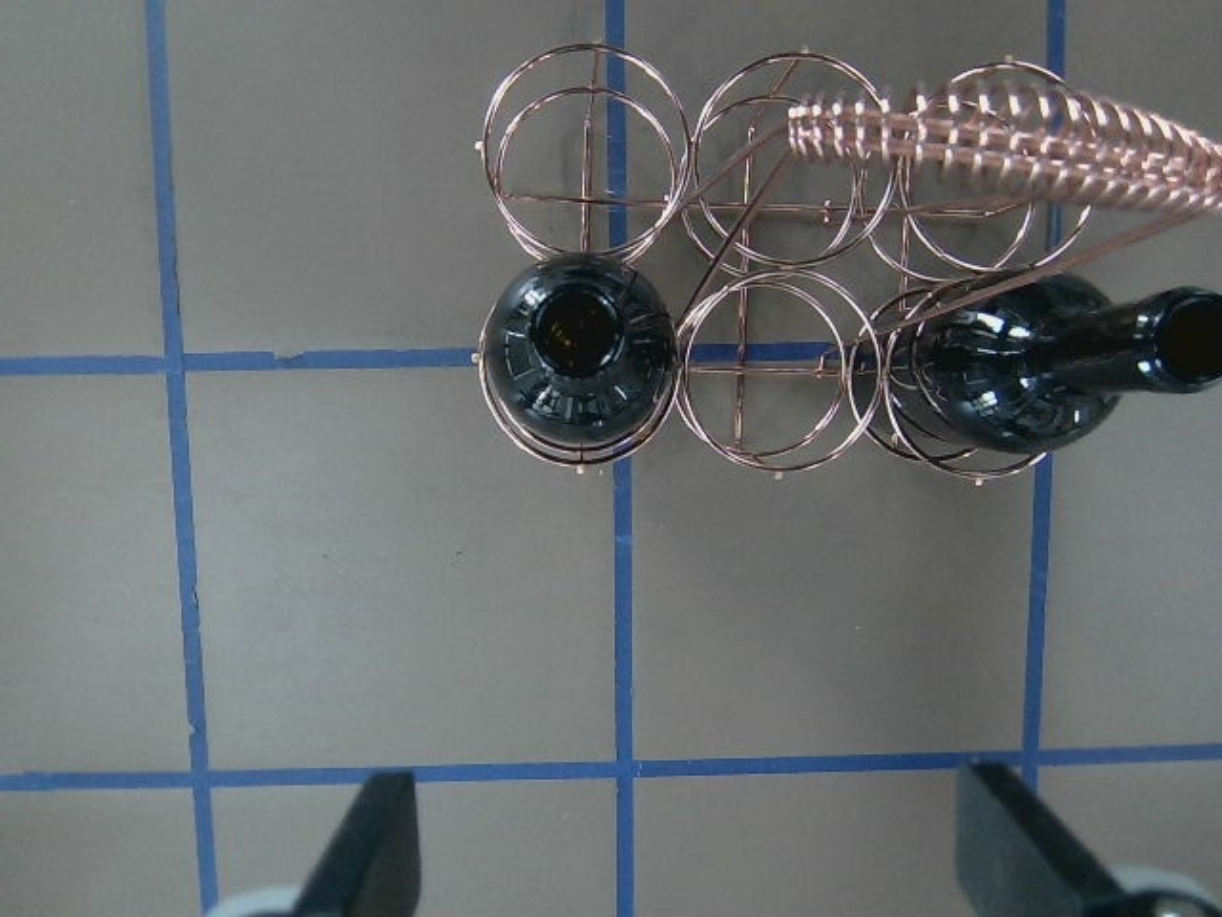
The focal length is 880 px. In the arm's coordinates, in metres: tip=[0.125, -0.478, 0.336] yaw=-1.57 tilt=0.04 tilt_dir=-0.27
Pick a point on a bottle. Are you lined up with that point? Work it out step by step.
Bottle: pixel (579, 358)
Going straight down, the gripper lands at: (632, 529)
Offset right in the picture ≈ -0.020 m
Offset up in the picture ≈ 0.082 m
Picture right, in the arm's axes = (cos(yaw), sin(yaw)) = (cos(-1.57), sin(-1.57)) = (0.001, -1.000)
Picture up, in the arm's axes = (-sin(yaw), cos(yaw)) = (1.000, 0.001)
Move = offset right × picture right + offset up × picture up = -0.020 × (0.001, -1.000) + 0.082 × (1.000, 0.001) = (0.082, 0.020) m
New position = tip + move = (0.125, -0.478) + (0.082, 0.020) = (0.207, -0.458) m
Distance to move = √(0.082² + 0.020²) = 0.084 m
Lined up (within 0.02 m)? 0.084 ≥ 0.02, so no
